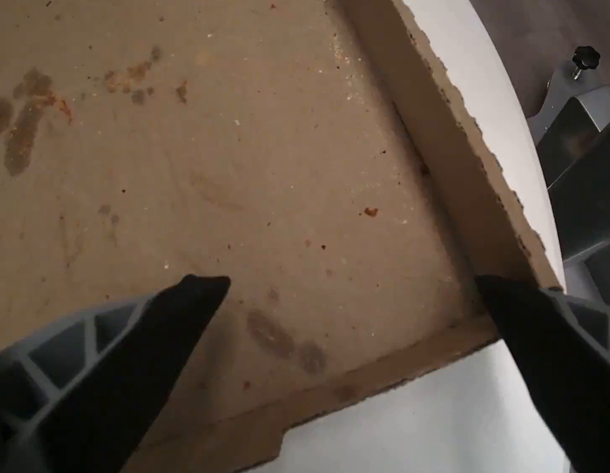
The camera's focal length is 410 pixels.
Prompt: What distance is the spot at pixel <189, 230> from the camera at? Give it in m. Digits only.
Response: 0.174

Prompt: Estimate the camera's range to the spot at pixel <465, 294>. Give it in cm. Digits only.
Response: 14.5

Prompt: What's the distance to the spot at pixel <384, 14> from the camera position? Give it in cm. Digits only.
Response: 14.2

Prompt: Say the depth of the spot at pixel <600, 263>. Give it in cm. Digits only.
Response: 66.5

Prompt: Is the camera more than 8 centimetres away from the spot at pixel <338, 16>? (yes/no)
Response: Yes.

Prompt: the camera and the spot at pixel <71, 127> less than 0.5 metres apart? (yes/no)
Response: Yes.

